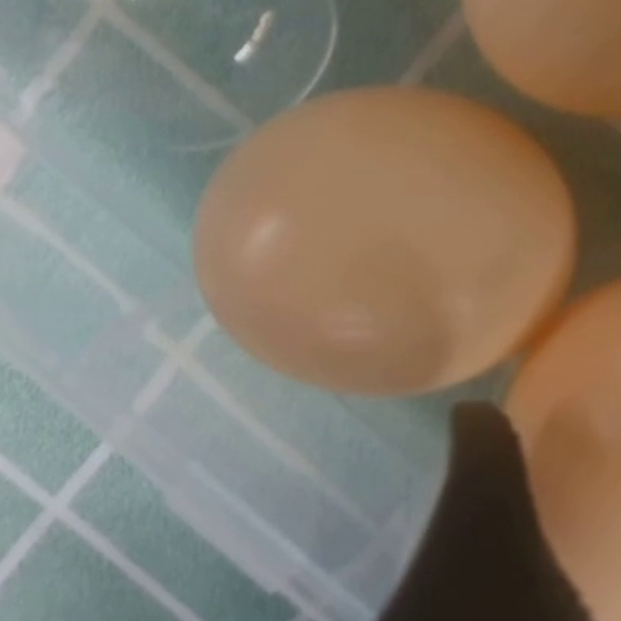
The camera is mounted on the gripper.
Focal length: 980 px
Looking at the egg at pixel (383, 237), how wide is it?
It's about 49 millimeters across.
